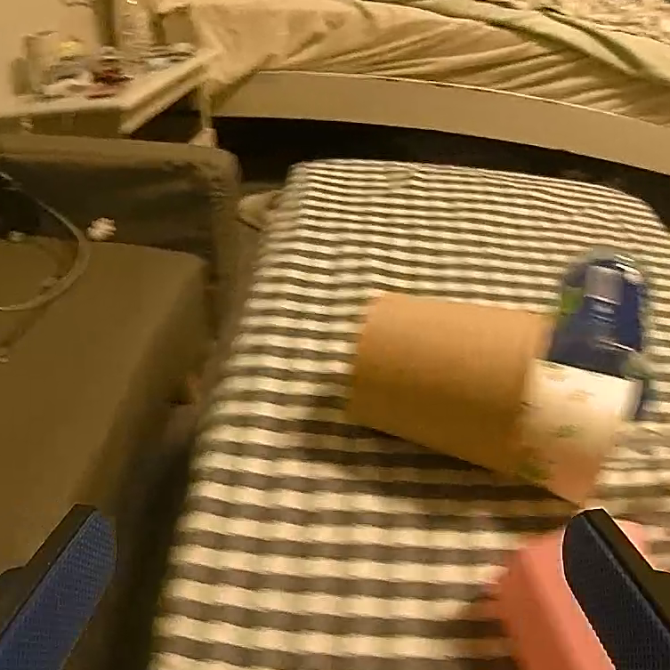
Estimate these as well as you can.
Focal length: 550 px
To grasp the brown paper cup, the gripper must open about eight centimetres.
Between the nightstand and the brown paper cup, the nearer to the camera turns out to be the brown paper cup.
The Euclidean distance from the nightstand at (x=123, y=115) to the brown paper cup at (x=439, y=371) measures ninety-six centimetres.
